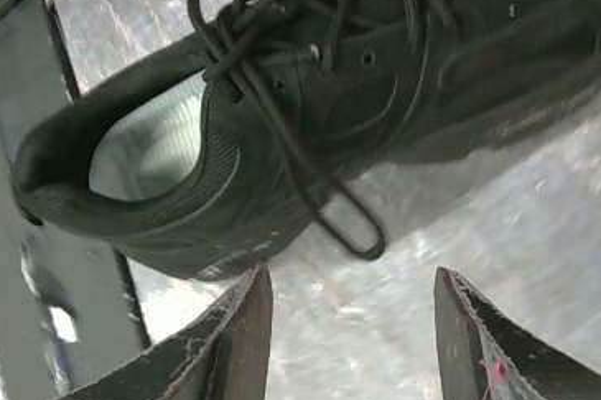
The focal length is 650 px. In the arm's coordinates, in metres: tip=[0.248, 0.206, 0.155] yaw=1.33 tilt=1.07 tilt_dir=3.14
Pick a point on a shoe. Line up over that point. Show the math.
Shoe: at (442, 41)
Going straight down, the gripper lands at: (487, 296)
Error right in the image ≈ 0.005 m (as if seen from straight overhead; perspective puts the point's pixel left of the landing spot)
Error up in the image ≈ 0.086 m
Image right, in the arm's axes = (cos(yaw), sin(yaw)) = (cos(1.33), sin(1.33)) = (0.238, 0.971)
Image up, in the arm's axes = (-sin(yaw), cos(yaw)) = (-0.971, 0.238)
Move = error right · image right + error up · image up = 0.005 · (0.238, 0.971) + 0.086 · (-0.971, 0.238) = (-0.082, 0.025) m
Goal = tip + move = (0.248, 0.206) + (-0.082, 0.025) = (0.166, 0.231) m
Length of the move = √((-0.082)² + 0.025²) = 0.086 m
Lined up to begin with (within 0.02 m)? 0.086 ≥ 0.02, so no
